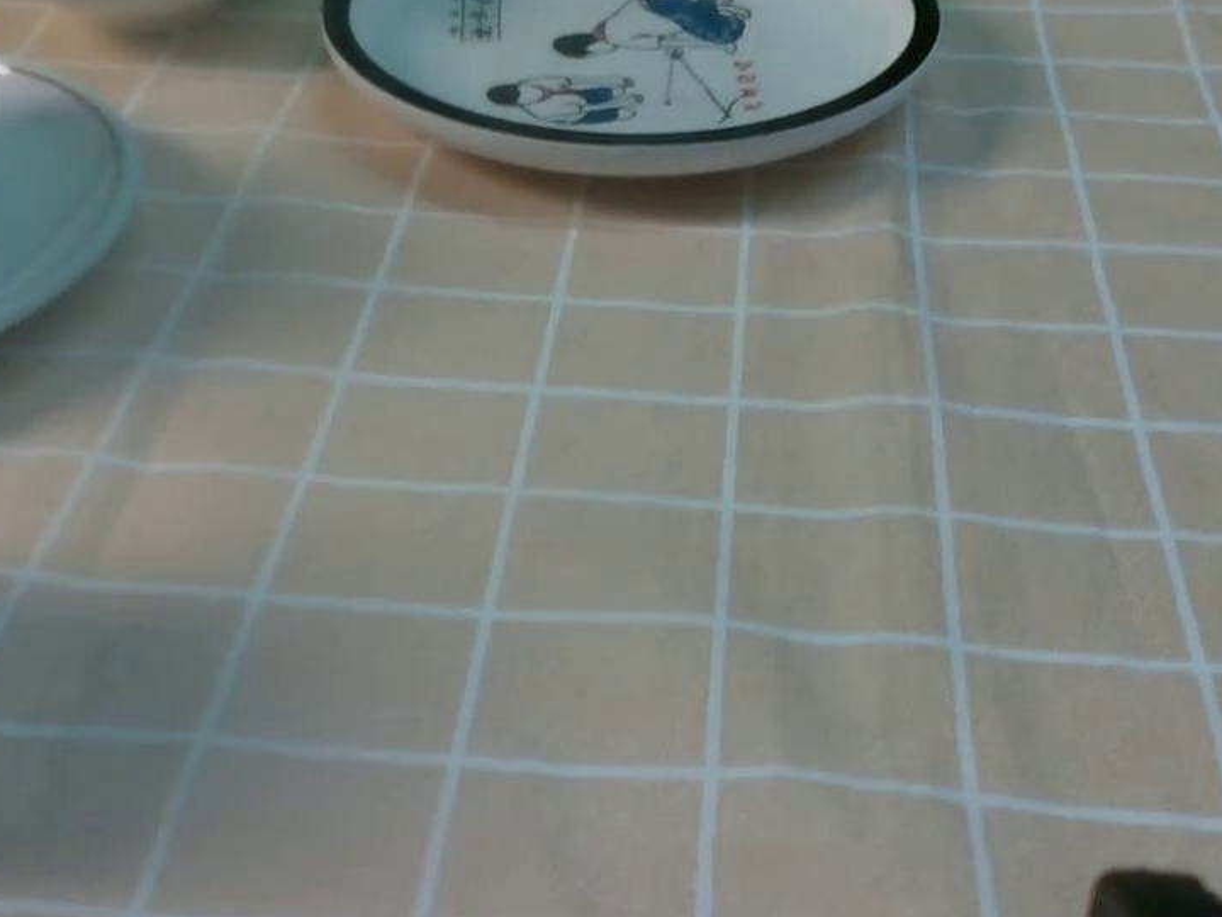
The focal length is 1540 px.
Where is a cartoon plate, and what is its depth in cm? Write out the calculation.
Pixel: (579, 56)
Opposite edges: (335, 57), (927, 57)
Span in pixels = 927 - 335 = 592 px
Real span ≈ 17.5 cm
Distance from the camera = focal length × real span / span in pixels = 1540 × 17.5 / 592 = 45.5 cm
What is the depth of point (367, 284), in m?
0.407
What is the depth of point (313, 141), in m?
0.462
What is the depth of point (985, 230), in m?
0.432
